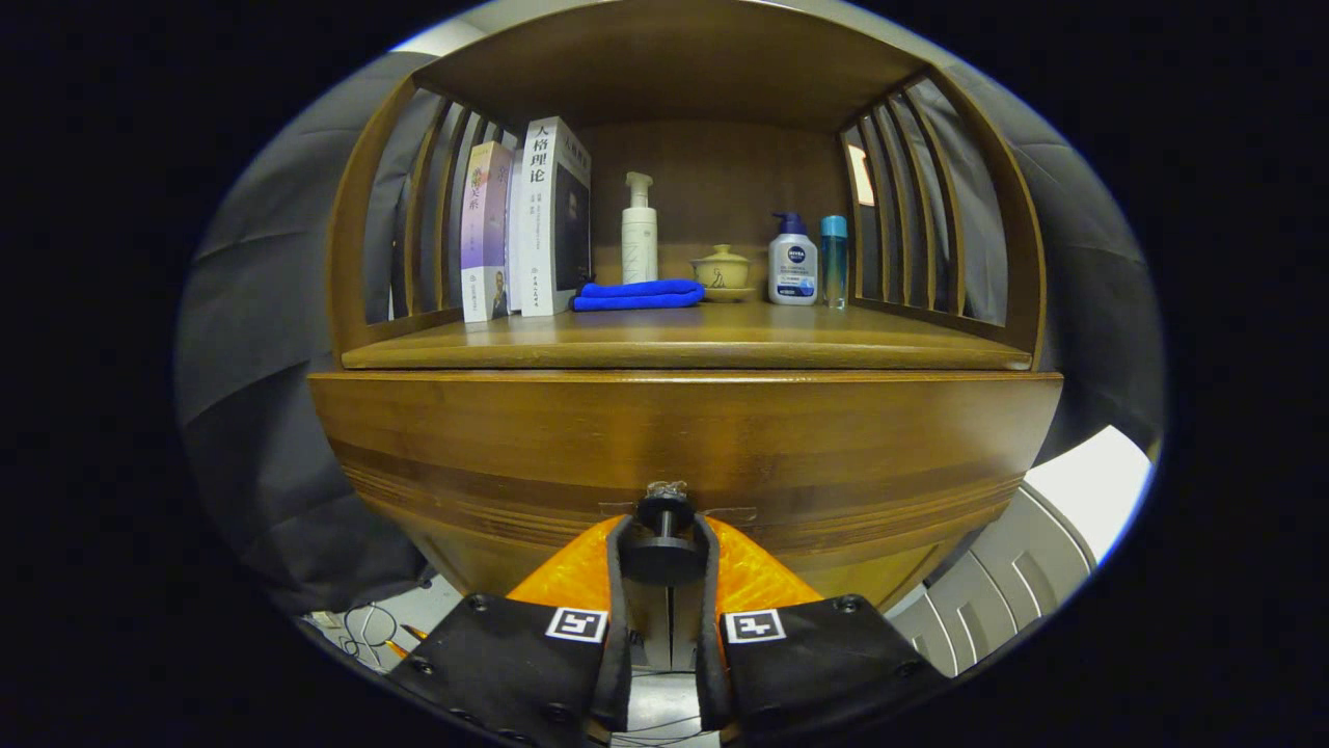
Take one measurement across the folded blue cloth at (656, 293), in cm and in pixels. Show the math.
True size ≈ 13.0 cm
Endpoints: (574, 297), (704, 292)
Apparent size = sqrt((704 - 574)^2 + (297 - 292)^2) = 130 px
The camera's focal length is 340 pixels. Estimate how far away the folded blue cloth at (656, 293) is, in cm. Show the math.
Distance = focal length * true size / apparent size = 340 * 13.0 / 130 = 34.0 cm
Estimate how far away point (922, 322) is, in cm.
26.7
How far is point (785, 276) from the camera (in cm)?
37.1
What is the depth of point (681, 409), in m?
0.14
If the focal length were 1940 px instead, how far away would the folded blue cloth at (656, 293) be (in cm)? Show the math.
Distance = focal length * true size / apparent size = 1940 * 13.0 / 130 = 194.0 cm
